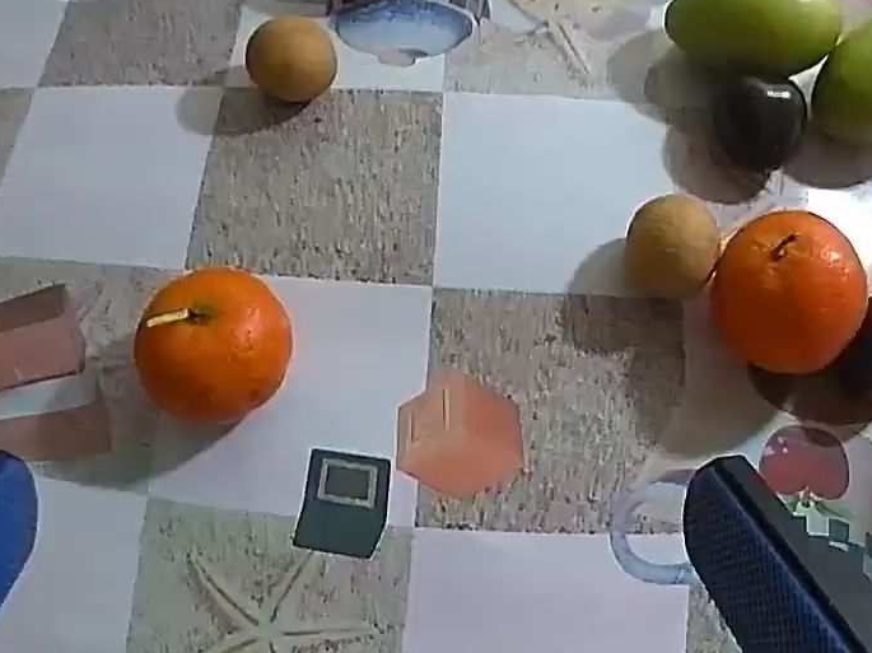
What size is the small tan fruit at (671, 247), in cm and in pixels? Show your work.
Actual size ≈ 2.6 cm
Edge pixels: (665, 296), (679, 193)
Apparent size = √((679 − 665)² + (296 − 193)²) = 104 px
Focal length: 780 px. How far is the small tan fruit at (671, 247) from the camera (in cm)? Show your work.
Depth = focal length × actual size ÷ apparent size = 780 × 2.6 ÷ 104 = 19.5 cm
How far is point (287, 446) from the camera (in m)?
0.187
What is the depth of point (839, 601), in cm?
6.7
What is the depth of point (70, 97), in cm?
24.2
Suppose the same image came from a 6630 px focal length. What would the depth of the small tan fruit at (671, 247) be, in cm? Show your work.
Depth = focal length × actual size ÷ apparent size = 6630 × 2.6 ÷ 104 = 165.8 cm
